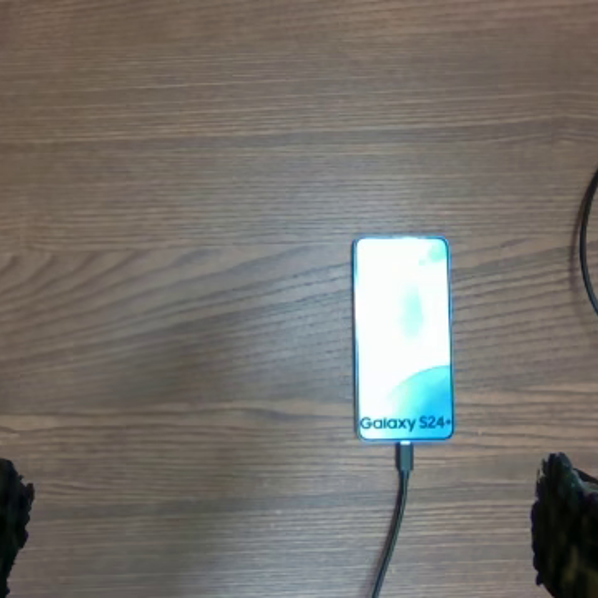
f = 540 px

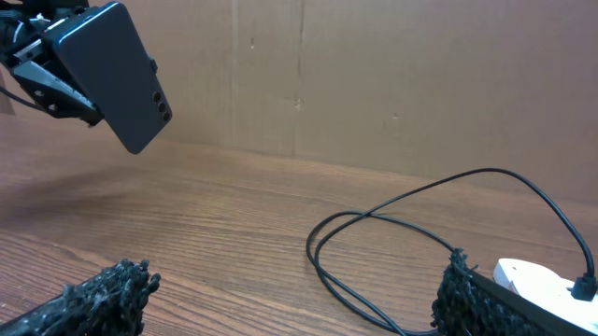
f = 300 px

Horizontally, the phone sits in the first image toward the right.
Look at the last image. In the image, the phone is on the left.
